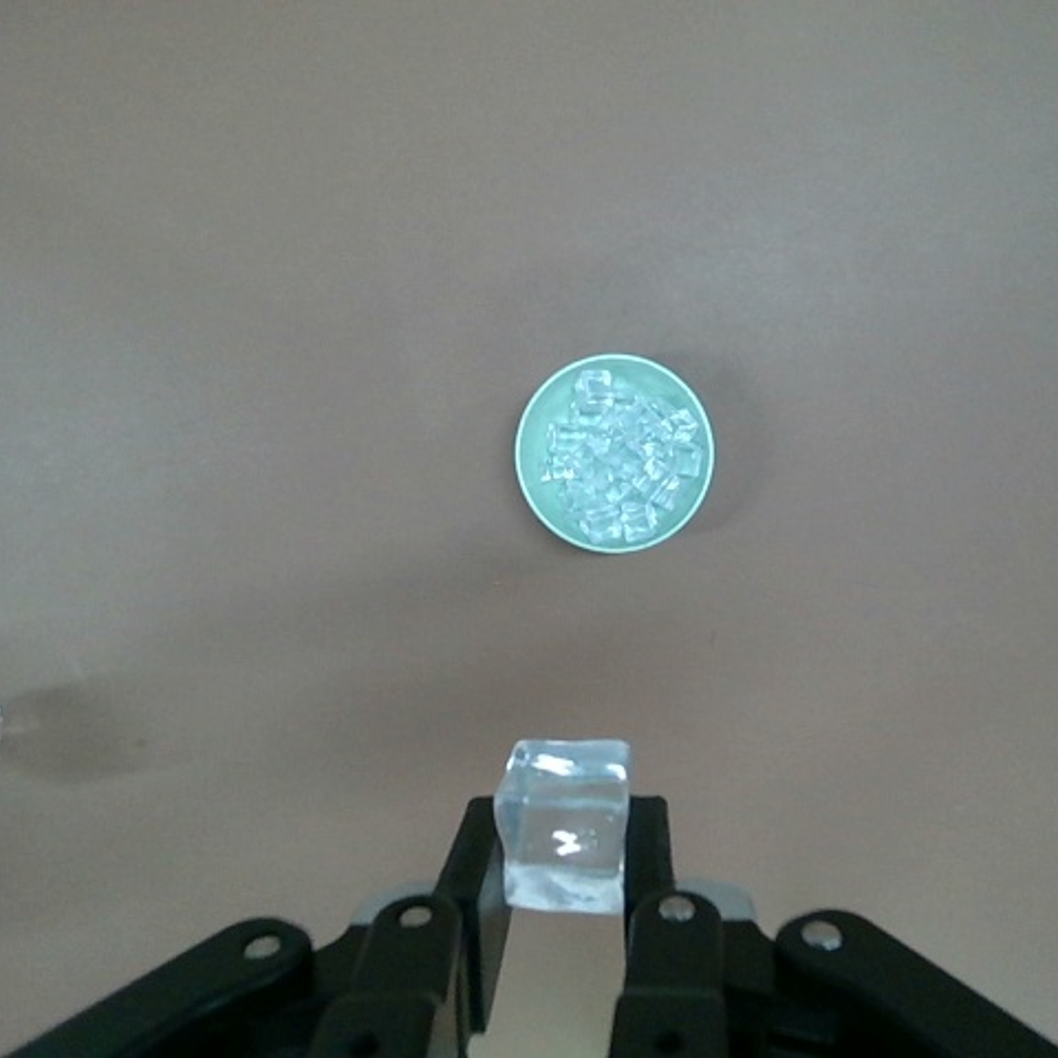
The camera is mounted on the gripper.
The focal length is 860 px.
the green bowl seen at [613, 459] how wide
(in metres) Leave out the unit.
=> 0.14
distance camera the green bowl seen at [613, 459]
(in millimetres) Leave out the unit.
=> 594
